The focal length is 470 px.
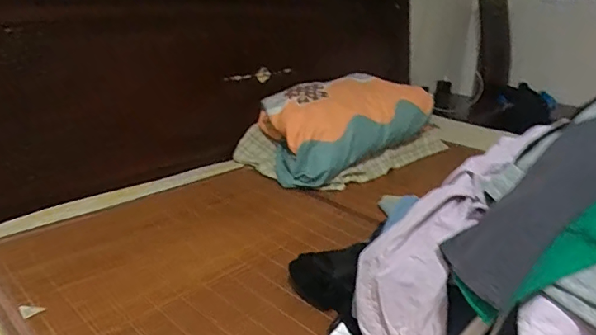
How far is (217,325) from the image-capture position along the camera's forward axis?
78.7cm

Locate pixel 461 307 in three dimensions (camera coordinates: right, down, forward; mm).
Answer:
(196, 167, 564)

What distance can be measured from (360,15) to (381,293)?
4.549ft

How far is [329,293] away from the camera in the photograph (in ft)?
2.732

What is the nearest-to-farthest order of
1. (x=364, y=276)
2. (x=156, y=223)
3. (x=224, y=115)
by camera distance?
(x=364, y=276) → (x=156, y=223) → (x=224, y=115)

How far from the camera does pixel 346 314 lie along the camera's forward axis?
2.404 ft

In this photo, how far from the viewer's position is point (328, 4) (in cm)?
164.8

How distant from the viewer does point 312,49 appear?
5.556 ft

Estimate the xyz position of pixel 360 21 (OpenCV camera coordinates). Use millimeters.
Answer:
(237, -557, 1795)

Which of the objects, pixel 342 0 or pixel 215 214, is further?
pixel 342 0

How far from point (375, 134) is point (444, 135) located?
1.818ft

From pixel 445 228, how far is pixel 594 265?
19.1 centimetres

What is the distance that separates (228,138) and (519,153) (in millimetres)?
1075

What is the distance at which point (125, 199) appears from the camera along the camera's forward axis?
4.031ft

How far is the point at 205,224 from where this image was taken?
1078 millimetres

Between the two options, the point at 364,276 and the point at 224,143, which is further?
the point at 224,143

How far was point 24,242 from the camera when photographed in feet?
3.144

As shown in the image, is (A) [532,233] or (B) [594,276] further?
(A) [532,233]

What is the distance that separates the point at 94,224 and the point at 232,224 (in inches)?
11.66

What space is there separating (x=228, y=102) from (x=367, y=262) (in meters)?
0.933

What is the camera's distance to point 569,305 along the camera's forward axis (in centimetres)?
43.2

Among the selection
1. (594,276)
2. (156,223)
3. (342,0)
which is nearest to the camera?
(594,276)

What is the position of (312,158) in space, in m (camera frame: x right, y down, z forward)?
(0.039, -0.025, 1.265)
